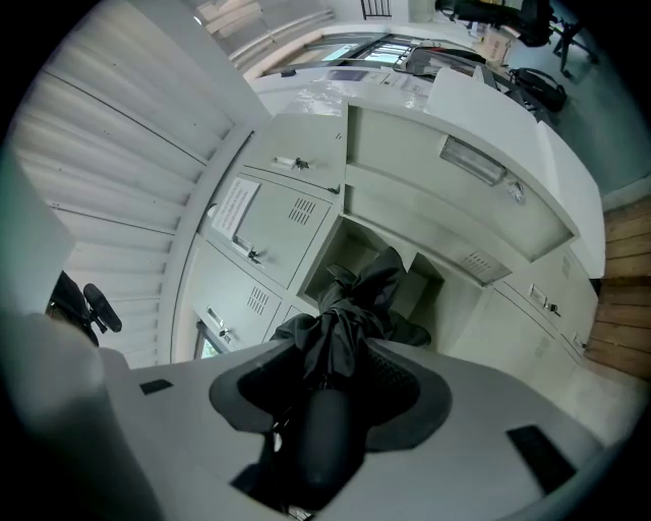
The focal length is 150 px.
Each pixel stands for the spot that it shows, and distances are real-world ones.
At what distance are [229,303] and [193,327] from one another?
1863 millimetres

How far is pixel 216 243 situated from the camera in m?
0.528

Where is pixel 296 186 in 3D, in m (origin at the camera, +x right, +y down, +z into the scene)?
(-0.098, -0.240, 0.454)

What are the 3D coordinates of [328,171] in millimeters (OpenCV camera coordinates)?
(2, -276, 428)

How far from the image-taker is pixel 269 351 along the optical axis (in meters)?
0.080

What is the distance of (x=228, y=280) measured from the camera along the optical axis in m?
0.498

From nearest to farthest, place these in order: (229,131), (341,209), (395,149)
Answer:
(395,149) < (341,209) < (229,131)

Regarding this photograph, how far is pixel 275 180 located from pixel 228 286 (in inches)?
16.13

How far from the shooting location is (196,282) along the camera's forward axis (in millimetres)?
545

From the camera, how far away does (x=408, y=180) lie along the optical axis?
24.2 centimetres

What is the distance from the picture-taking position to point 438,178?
20.5cm

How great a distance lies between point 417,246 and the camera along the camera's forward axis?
0.352m

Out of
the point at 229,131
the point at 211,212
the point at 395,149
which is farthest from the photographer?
the point at 229,131

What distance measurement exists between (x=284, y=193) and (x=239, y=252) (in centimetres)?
25.4

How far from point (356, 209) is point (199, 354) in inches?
108.89

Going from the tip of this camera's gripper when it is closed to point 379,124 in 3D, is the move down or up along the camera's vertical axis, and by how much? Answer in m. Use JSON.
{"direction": "up", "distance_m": 0.267}

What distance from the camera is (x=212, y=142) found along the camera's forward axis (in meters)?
1.106

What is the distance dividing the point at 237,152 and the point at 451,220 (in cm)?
182.6

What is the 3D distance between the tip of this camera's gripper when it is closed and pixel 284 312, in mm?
364

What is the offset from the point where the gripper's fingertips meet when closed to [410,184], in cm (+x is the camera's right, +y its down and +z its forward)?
(15.8, -19.4, 13.6)

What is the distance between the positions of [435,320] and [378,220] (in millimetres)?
424

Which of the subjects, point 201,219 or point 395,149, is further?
point 201,219

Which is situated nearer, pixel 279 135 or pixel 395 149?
pixel 395 149

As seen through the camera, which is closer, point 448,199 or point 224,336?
point 448,199

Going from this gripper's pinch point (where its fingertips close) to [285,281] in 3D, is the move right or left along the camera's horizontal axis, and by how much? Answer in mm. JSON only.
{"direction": "left", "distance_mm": 117}

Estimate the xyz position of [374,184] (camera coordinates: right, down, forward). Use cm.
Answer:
(9.5, -15.5, 28.1)

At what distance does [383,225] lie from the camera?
0.373 metres
